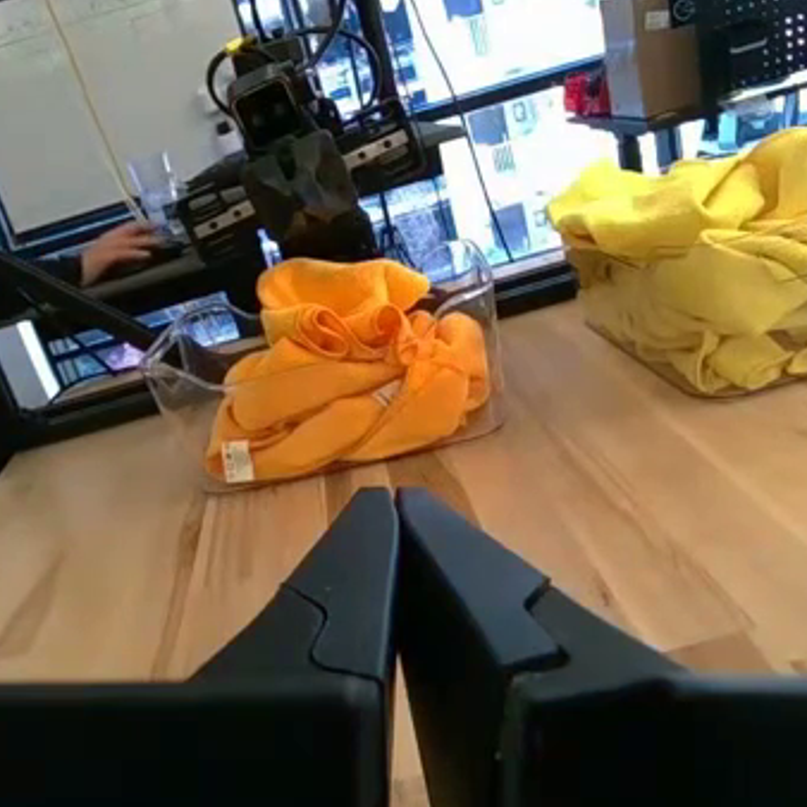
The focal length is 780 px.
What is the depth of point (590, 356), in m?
0.62
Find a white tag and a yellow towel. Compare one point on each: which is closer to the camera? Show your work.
White tag: pixel (235, 447), depth ≈ 56.0 cm
Yellow towel: pixel (729, 278), depth ≈ 46.9 cm
Comparison: 46.9 < 56.0
Closer: yellow towel
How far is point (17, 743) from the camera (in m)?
0.04
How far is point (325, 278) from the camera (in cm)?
53.3
